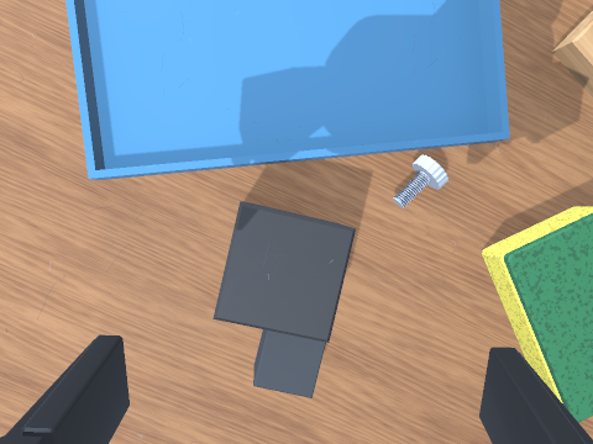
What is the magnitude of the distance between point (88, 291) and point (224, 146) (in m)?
0.10

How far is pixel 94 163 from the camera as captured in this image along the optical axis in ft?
0.74

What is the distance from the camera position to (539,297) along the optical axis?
0.23 metres

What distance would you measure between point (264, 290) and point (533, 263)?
13.5cm

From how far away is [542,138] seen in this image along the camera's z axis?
26.2 cm

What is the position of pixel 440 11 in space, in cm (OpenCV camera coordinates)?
(7.6, -11.2, 25.0)

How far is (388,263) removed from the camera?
0.846ft

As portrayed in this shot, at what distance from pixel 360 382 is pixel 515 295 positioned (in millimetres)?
95

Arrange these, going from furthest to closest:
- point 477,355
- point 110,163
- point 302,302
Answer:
point 477,355 → point 110,163 → point 302,302

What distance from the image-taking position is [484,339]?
0.868 feet

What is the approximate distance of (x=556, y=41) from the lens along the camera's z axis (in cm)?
25.9

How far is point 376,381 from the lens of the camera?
26.1 cm

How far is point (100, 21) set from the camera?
0.776ft

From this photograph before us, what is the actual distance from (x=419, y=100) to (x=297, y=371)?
0.15 m

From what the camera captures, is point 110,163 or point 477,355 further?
point 477,355

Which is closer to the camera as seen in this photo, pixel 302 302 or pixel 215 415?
pixel 302 302

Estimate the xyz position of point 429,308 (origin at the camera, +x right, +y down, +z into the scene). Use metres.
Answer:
(0.074, 0.048, 0.261)
